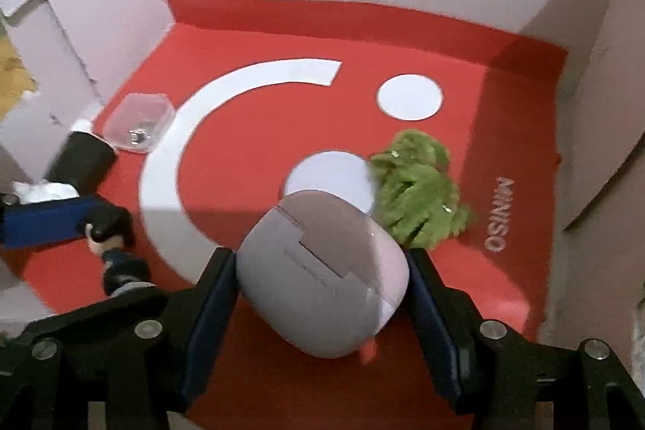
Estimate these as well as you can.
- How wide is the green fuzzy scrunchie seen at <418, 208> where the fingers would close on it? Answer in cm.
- approx. 2.7 cm
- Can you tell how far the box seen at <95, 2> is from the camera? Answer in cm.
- approx. 18.5 cm
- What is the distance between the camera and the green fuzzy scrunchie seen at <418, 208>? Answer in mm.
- approx. 119 mm
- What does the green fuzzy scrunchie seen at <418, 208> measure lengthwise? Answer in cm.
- approx. 4.1 cm
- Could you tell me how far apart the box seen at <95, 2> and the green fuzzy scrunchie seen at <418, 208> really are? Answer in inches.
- approx. 8.5 in
